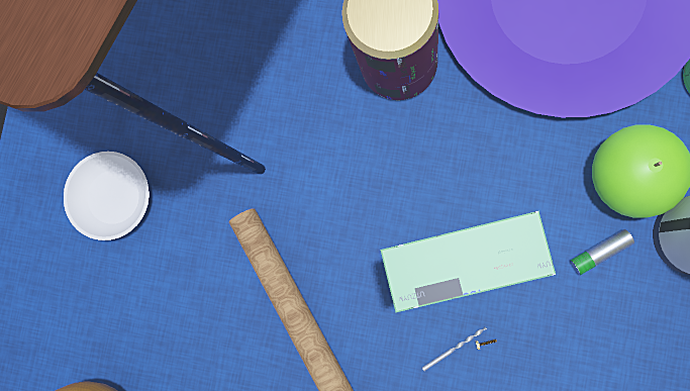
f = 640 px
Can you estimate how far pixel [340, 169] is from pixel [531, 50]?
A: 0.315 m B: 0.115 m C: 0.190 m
C: 0.190 m
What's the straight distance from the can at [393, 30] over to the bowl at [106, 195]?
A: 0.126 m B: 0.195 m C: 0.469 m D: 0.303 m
D: 0.303 m
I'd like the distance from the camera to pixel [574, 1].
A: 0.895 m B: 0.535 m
B: 0.535 m
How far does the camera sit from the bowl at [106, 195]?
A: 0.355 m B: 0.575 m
B: 0.575 m
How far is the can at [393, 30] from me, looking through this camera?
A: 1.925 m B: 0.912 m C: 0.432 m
C: 0.432 m
